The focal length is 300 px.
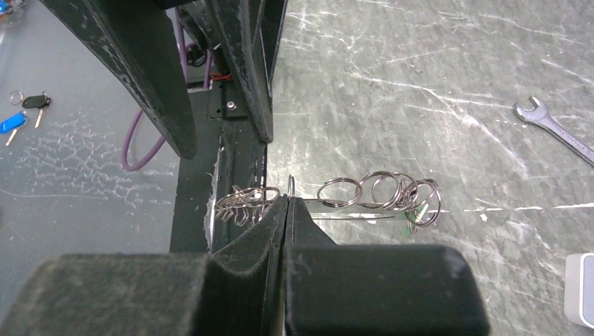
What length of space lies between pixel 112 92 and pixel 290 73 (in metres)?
0.28

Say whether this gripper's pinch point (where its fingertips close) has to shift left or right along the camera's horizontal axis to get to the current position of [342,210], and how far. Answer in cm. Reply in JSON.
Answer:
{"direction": "right", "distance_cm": 5.4}

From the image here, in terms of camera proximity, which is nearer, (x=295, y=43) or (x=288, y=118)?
(x=288, y=118)

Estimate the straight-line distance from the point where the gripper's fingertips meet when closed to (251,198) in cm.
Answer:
24.5

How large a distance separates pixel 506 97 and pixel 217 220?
1.306 ft

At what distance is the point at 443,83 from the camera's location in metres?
0.40

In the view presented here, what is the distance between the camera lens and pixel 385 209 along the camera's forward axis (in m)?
0.36

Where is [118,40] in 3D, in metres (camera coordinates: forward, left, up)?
(0.105, 0.064, 0.044)

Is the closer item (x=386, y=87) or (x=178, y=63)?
(x=178, y=63)

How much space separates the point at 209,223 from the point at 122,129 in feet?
0.68

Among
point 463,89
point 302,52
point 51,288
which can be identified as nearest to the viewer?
point 51,288

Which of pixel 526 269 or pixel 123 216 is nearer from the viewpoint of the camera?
pixel 526 269

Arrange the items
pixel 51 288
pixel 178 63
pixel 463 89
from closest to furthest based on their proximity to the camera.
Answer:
pixel 51 288 < pixel 178 63 < pixel 463 89

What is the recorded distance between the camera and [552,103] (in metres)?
0.37

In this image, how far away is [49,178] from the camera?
1.441ft

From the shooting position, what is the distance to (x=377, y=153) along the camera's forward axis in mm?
383

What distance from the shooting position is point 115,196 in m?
0.41

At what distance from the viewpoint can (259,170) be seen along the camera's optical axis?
0.40 m

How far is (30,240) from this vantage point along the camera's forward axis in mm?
411

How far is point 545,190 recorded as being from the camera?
0.34 metres

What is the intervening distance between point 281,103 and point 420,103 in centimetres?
18.6

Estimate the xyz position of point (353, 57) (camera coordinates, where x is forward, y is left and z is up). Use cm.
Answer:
(43.5, -7.3, 15.6)

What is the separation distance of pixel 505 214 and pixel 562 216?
5.8 centimetres

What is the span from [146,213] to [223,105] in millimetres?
179

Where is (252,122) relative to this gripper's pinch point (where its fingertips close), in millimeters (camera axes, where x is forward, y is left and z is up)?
(-23, 15, 37)

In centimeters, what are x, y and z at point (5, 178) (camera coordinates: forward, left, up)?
(45.1, 44.5, -1.8)

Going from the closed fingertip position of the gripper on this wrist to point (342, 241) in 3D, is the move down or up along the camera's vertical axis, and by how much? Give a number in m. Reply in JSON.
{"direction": "down", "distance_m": 0.068}
